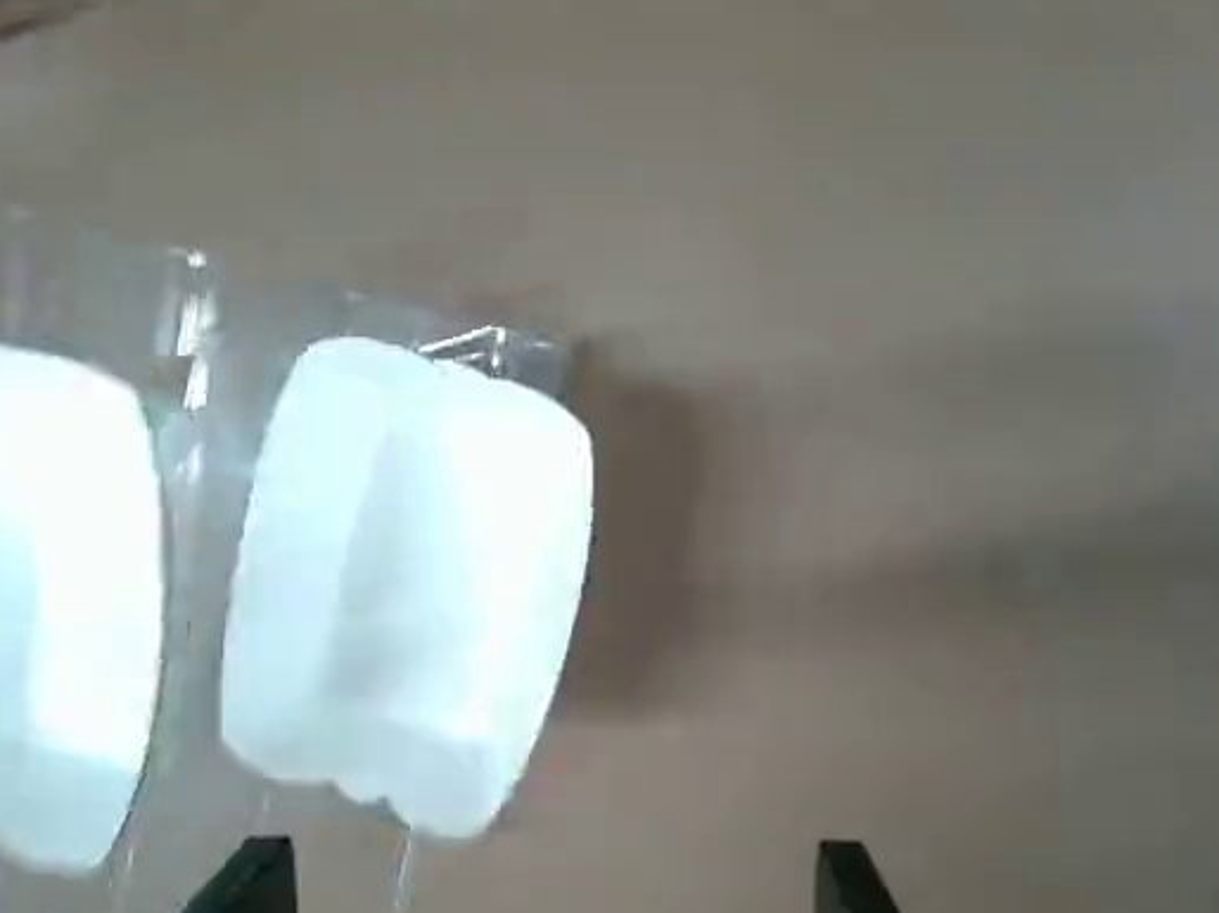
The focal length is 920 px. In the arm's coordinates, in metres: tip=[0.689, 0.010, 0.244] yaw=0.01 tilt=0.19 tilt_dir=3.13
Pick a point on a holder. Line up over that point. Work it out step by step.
Holder: at (188, 299)
Spot straight below the gripper: (708, 606)
Error right in the image: about -0.242 m
Error up in the image: about 0.137 m
Image right, in the arm's axes = (cos(yaw), sin(yaw)) = (cos(0.01), sin(0.01)) = (1.000, 0.010)
Image up, in the arm's axes = (-sin(yaw), cos(yaw)) = (-0.010, 1.000)
Move = error right * image right + error up * image up = -0.242 * (1.000, 0.010) + 0.137 * (-0.010, 1.000) = (-0.243, 0.135) m
Target = tip + move = (0.689, 0.010) + (-0.243, 0.135) = (0.446, 0.145) m
Length of the move = sqrt((-0.243)^2 + 0.135^2) = 0.278 m
Lined up before moving (within 0.02 m)? 0.278 >= 0.02, so no
